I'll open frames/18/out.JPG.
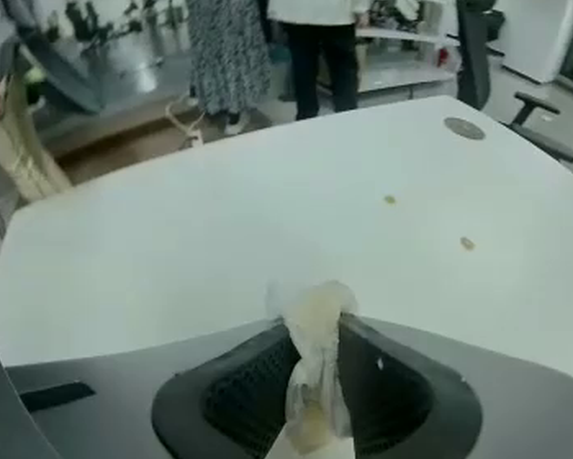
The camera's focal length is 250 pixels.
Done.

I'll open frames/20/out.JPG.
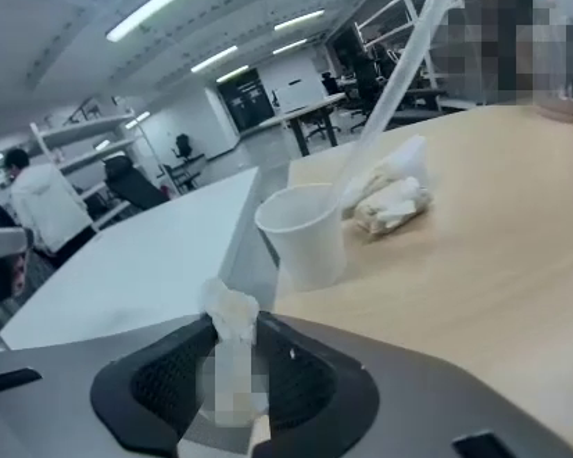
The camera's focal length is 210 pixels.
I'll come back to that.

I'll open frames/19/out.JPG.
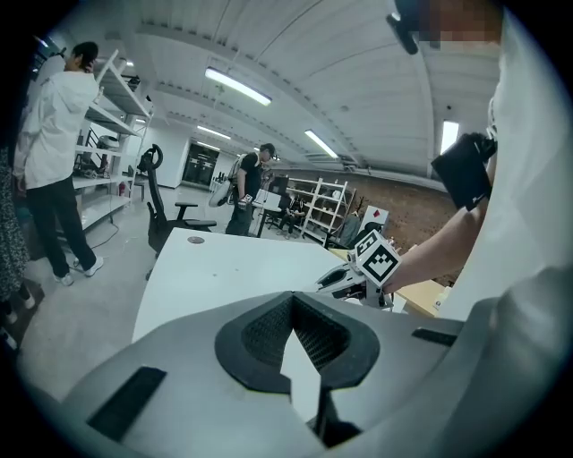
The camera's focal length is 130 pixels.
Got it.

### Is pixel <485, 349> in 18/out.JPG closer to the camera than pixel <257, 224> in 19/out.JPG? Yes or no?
yes

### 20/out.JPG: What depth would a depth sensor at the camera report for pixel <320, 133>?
408.4 cm

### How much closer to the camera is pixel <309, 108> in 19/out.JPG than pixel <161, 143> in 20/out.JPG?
346.5 cm

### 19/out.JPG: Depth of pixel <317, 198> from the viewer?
443.8 cm

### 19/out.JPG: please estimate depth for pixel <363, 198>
375.9 cm

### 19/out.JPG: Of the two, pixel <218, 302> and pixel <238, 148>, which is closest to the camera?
pixel <218, 302>

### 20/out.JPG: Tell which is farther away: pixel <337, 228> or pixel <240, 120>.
pixel <240, 120>

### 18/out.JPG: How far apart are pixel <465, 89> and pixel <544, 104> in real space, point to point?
56.9 cm

